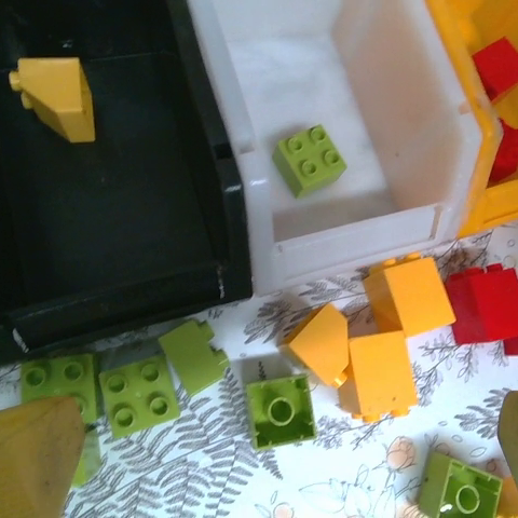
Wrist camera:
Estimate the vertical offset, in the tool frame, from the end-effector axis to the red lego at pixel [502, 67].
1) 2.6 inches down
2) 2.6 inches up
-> 2
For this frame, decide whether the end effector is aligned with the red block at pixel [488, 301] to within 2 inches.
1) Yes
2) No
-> 2
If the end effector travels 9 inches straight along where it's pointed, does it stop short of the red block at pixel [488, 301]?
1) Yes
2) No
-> 2
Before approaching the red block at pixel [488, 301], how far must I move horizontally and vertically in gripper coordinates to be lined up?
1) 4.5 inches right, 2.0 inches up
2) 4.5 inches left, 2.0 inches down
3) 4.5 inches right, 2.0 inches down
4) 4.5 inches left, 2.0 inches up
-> 3
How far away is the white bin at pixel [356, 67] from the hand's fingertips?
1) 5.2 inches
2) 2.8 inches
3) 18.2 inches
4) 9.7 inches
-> 4
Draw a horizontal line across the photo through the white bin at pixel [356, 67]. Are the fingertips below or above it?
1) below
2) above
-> 1
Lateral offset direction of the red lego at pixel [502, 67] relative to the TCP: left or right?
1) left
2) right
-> 2
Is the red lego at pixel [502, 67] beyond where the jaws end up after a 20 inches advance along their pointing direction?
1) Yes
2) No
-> 2
